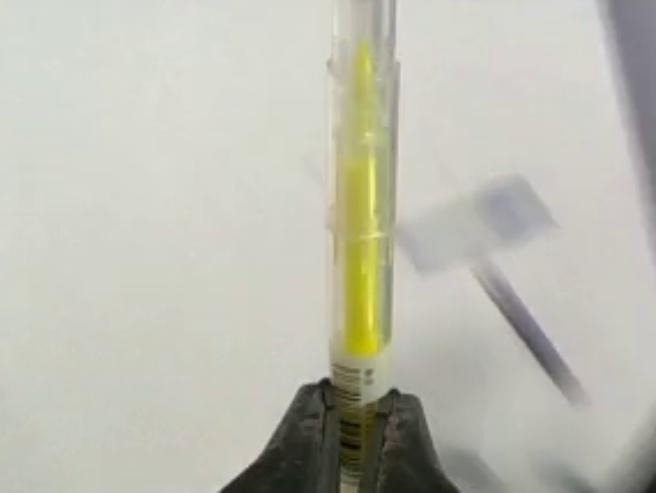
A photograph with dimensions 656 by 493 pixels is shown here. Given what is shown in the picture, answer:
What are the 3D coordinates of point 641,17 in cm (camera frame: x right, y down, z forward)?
(26.9, -19.6, 76.9)

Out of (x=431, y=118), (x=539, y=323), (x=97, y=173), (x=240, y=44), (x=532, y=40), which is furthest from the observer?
(x=532, y=40)

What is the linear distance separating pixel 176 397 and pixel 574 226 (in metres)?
0.341

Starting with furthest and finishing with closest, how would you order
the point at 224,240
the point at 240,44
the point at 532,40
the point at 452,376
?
1. the point at 532,40
2. the point at 452,376
3. the point at 240,44
4. the point at 224,240

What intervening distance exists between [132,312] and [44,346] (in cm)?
4.0

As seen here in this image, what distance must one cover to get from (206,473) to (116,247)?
10.1 cm

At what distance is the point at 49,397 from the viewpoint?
0.342 metres

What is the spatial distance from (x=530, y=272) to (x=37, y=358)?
0.326 metres

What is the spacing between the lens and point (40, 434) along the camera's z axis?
0.336m

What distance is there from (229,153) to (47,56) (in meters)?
0.090

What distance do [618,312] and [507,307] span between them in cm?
13.3

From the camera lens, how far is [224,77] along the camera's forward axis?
43.1cm

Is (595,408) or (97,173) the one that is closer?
(97,173)

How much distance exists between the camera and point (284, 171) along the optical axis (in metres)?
0.444

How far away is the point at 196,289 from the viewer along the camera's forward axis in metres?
0.396

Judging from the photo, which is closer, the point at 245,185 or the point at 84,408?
the point at 84,408

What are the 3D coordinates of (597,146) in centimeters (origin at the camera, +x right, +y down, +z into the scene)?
(19.8, -7.3, 65.6)

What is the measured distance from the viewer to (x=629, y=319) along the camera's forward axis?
641 mm

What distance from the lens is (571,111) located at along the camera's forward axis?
25.28 inches

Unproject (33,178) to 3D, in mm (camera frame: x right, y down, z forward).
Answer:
(-112, -25, 357)

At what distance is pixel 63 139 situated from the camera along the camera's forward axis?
1.210 ft

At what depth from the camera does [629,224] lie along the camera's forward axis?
2.190ft
